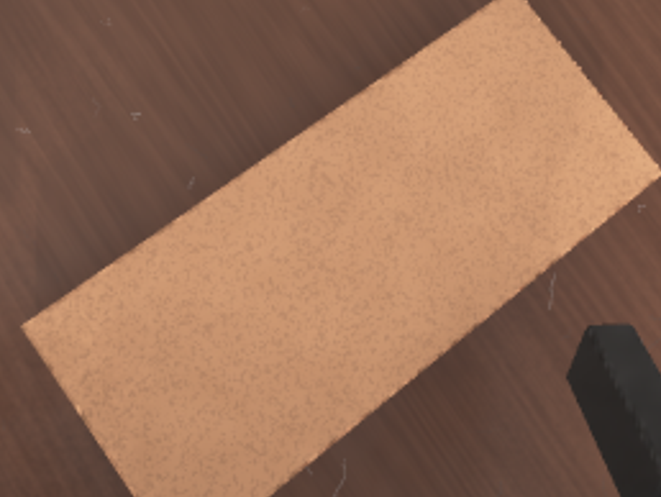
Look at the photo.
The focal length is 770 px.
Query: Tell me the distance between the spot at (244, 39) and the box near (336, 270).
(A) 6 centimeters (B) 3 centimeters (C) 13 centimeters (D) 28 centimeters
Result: A
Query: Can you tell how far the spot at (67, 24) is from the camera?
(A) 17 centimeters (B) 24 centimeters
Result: A
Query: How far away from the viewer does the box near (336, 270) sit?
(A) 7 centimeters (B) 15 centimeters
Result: B
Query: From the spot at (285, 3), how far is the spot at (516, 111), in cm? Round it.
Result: 6 centimeters.
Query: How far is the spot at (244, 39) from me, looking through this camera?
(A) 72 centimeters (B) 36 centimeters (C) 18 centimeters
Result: C
